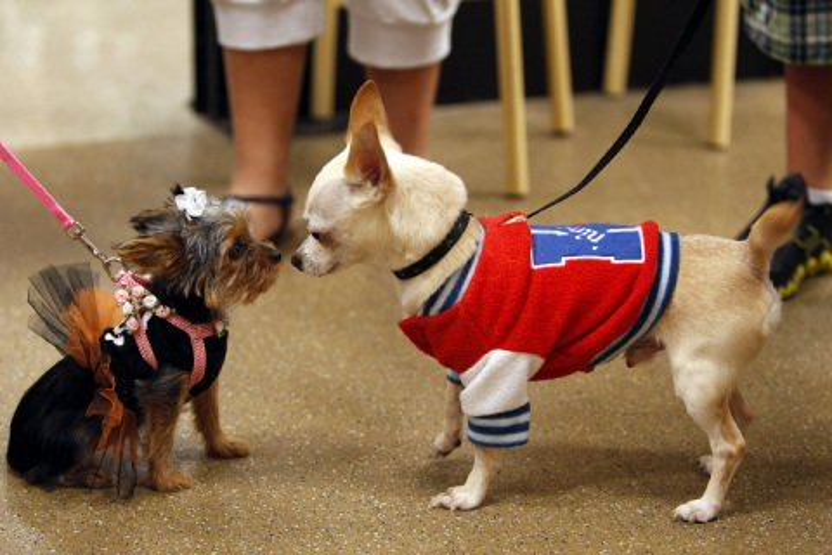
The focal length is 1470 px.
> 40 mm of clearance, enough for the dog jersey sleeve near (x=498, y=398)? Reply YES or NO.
NO
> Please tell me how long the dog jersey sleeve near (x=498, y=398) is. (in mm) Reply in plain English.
It's 73 mm long.
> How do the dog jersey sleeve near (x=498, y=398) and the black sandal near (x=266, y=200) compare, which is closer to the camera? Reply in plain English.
The dog jersey sleeve sits closer.
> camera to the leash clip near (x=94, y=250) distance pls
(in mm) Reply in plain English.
1162 mm, roughly.
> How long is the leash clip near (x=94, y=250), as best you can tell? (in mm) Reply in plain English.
I make the leash clip near (x=94, y=250) about 56 mm.
